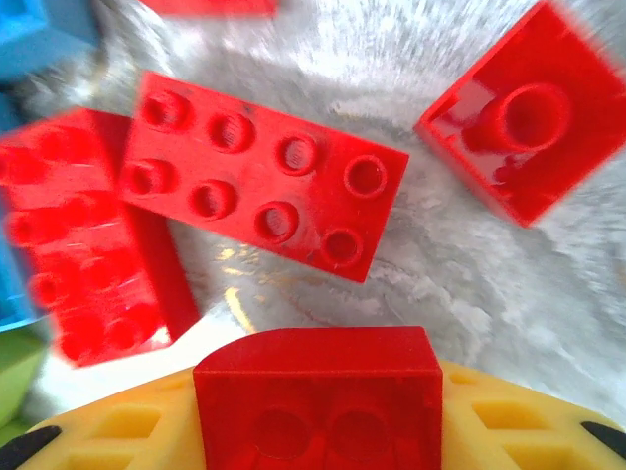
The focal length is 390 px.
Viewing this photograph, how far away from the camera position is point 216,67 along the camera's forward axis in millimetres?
106

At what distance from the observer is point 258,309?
11.6 centimetres

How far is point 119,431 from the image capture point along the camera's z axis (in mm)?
71

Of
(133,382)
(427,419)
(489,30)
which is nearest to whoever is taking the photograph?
(427,419)

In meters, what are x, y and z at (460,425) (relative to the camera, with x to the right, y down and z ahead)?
(0.024, 0.031, 0.063)

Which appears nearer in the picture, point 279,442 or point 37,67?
point 279,442

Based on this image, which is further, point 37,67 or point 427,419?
point 37,67

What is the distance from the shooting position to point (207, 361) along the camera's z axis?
0.076 meters

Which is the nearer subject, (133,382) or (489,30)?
(489,30)

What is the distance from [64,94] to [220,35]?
5.0 centimetres

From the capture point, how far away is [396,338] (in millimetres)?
86

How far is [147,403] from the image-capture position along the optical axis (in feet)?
0.233

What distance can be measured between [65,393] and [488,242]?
14.4 cm

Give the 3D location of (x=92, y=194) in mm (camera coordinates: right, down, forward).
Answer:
(-54, -10, 95)

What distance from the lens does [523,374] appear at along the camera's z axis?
0.107m

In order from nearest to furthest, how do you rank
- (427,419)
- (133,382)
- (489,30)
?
1. (427,419)
2. (489,30)
3. (133,382)

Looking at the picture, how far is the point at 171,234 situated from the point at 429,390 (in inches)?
3.25

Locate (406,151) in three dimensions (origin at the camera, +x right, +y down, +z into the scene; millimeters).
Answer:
(25, -22, 102)

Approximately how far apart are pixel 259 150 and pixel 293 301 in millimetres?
47

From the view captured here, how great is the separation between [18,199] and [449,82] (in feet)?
0.374

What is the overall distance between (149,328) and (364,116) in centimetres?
7.9

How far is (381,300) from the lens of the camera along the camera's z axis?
0.360ft

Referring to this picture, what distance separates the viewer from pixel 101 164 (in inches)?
3.73
